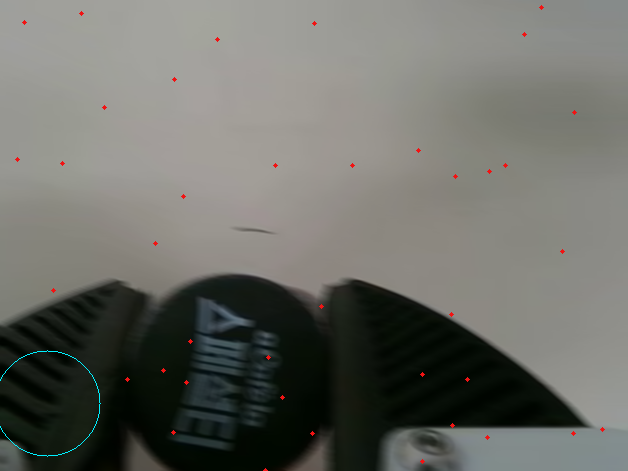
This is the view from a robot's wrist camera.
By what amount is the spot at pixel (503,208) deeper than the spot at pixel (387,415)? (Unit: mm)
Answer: 262
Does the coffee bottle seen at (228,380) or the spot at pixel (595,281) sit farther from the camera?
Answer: spot at pixel (595,281)
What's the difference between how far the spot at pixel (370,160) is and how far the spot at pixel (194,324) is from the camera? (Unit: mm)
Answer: 238
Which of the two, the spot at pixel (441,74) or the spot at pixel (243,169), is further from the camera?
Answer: spot at pixel (441,74)
